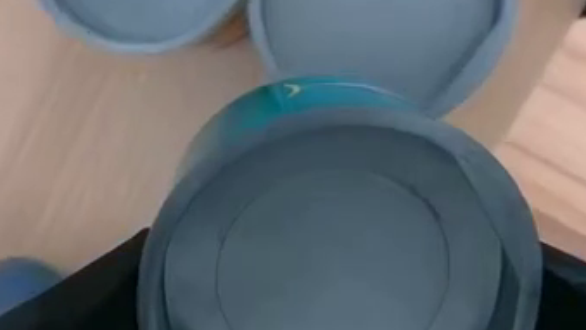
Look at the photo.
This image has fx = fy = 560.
The grey-topped round metal can located at (336, 270) lies at roughly 9.3 cm from the camera.
The image puts the point at (289, 95) at a depth of 9.2 cm.
In the comparison between the point at (251, 137) and the point at (159, 123), the closer to the camera is the point at (251, 137).
The distance from the camera to the point at (197, 215) comes out to 8.7 cm.
The point at (135, 246) lies at roughly 9.5 cm from the camera.
